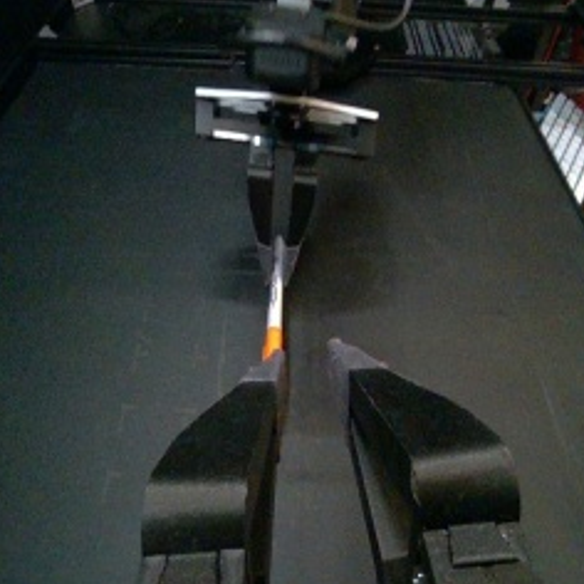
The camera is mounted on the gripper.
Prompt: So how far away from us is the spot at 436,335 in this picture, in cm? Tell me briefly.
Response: The spot at 436,335 appears at a camera distance of 32.1cm.

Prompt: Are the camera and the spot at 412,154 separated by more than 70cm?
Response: No

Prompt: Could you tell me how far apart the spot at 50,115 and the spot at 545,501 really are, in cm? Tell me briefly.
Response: Measured in 3D, the distance from the spot at 50,115 to the spot at 545,501 is 55.4cm.

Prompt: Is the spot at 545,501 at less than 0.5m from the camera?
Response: Yes

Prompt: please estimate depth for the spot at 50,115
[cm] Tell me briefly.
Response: Looking through the camera, the spot at 50,115 is about 44.4cm away.

